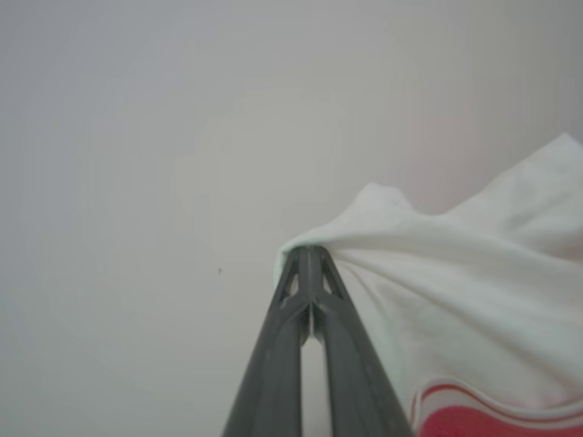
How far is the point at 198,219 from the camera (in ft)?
1.093

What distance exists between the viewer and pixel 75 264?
318mm

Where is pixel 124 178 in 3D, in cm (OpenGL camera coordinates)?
(-17.3, 4.1, -31.6)

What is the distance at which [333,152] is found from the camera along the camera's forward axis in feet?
1.098

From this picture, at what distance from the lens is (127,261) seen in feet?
1.073

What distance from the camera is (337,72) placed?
1.042 ft

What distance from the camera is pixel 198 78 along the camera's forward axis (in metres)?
0.314

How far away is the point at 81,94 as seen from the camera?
30.6 centimetres

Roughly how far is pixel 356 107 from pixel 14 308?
0.417 m

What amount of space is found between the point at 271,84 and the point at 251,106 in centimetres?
3.2

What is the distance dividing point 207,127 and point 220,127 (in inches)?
0.55

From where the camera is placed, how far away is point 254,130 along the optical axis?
1.054 ft

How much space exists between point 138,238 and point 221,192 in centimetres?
9.9

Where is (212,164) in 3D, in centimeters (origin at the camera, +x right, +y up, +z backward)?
(-8.5, 5.9, -32.5)

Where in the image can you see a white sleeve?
[469, 291]
